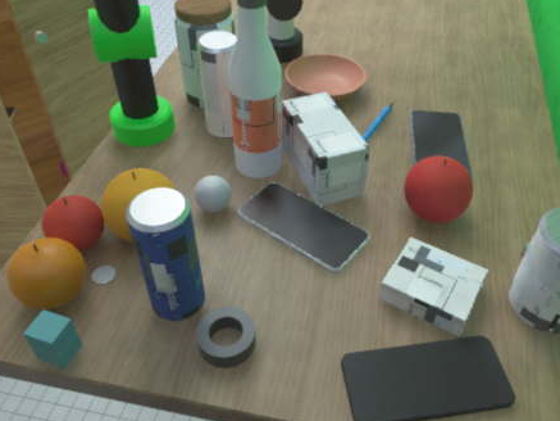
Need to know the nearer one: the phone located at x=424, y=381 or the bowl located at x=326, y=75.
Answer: phone
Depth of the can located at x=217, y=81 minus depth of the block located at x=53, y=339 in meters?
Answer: 0.203
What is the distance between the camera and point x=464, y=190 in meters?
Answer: 0.591
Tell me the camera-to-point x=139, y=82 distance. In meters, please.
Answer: 0.692
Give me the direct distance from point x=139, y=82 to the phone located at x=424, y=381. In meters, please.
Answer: 0.482
